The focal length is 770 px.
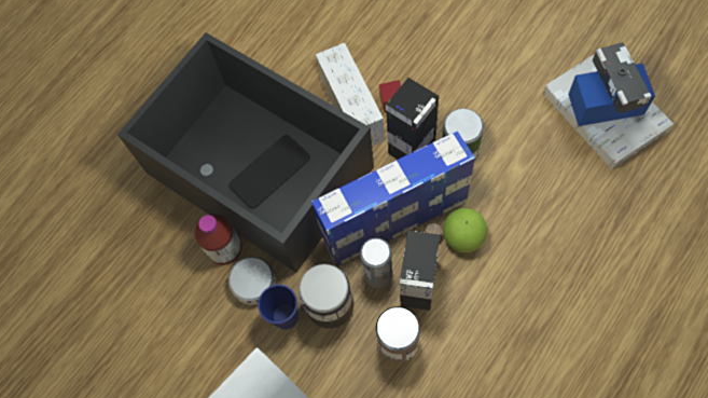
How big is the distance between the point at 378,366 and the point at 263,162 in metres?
0.459

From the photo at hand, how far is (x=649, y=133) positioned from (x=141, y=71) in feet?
3.414

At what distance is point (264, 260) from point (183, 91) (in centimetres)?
36.6

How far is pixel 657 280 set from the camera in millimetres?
1388

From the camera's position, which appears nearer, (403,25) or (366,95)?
(366,95)

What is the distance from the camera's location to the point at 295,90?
139.1cm

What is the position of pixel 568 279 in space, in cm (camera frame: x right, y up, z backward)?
(38.9, -14.7, -139.9)

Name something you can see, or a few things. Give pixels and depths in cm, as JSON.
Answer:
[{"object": "box", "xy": [616, 85], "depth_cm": 138.4}, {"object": "can", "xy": [398, 333], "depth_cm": 127.0}, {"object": "jar", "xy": [327, 296], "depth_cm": 129.0}]

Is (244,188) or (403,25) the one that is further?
(403,25)

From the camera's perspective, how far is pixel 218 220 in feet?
4.471

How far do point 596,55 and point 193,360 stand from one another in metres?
0.928

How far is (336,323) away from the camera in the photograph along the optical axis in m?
1.358

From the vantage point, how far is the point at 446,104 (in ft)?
5.095

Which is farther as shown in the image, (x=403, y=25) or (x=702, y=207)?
(x=403, y=25)

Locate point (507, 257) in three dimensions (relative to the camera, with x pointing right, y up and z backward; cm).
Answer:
(28.3, -10.8, -142.2)

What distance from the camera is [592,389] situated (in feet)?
4.340

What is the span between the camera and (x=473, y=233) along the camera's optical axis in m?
1.370

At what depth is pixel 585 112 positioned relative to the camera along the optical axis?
142.9cm
